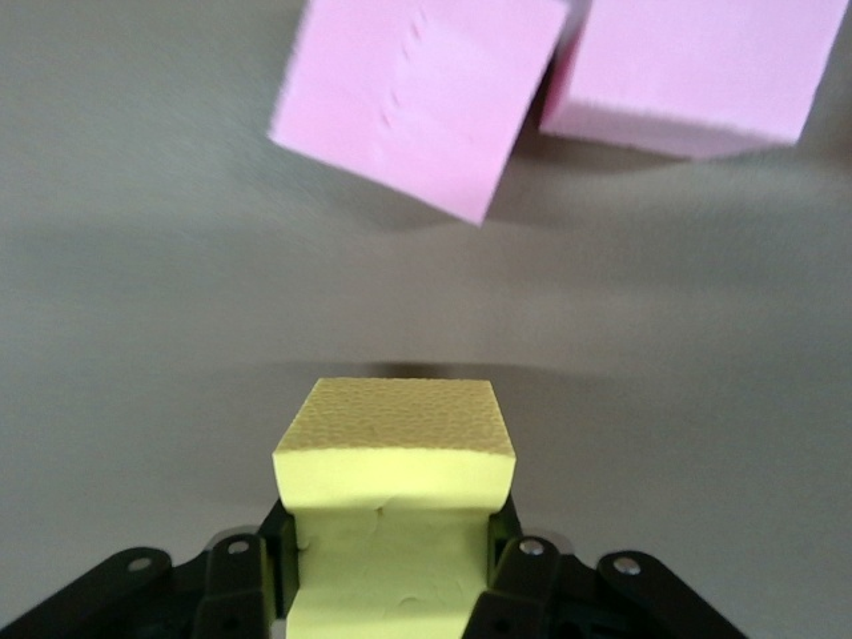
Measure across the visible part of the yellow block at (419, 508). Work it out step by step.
Actual size: about 5.5 cm
Edges: (288, 508), (498, 508)
Size in pixels = 498 - 288 = 210 px
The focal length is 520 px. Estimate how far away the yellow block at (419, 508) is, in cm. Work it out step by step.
Depth = focal length * actual size / size in pixels = 520 * 5.5 / 210 = 13.6 cm
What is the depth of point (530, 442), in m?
0.221
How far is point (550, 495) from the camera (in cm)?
22.7
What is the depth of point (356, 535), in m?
0.132
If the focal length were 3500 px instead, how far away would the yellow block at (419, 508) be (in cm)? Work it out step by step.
Depth = focal length * actual size / size in pixels = 3500 * 5.5 / 210 = 91.7 cm
